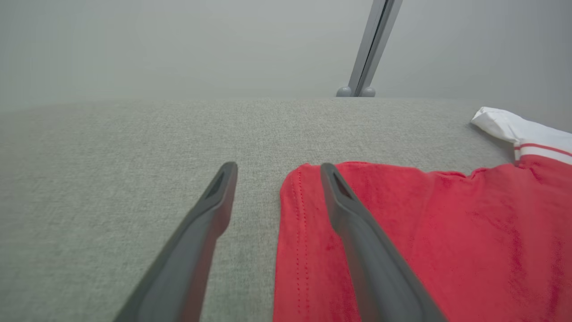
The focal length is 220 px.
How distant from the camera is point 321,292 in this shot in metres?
0.113

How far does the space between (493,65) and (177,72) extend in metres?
0.841

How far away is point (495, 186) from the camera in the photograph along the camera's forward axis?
0.163 metres

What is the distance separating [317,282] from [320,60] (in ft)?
1.720

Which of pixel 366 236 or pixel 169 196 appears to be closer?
pixel 366 236

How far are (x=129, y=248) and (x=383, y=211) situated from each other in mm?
157

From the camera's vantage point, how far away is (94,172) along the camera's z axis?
16.4 centimetres

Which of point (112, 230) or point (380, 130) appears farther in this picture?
point (380, 130)

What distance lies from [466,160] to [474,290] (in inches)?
5.05

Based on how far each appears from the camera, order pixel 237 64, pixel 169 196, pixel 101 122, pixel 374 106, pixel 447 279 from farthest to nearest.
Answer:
pixel 237 64
pixel 374 106
pixel 101 122
pixel 169 196
pixel 447 279

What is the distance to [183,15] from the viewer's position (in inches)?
17.36

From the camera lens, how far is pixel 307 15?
0.467 m

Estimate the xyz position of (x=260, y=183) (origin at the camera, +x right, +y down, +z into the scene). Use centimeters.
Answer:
(-1.9, 2.1, 16.5)

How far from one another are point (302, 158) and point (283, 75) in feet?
1.385

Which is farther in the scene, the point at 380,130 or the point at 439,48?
the point at 439,48

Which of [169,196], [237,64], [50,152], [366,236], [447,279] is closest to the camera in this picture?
[366,236]

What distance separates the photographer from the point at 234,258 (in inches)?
4.87

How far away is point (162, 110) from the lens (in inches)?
9.67

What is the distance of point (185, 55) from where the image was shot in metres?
0.497

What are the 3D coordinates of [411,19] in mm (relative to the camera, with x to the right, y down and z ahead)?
(290, -314, 494)

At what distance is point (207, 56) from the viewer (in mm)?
504

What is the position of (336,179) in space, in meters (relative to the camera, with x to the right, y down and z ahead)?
(0.022, 0.010, 0.092)

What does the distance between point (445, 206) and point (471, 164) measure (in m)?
0.072
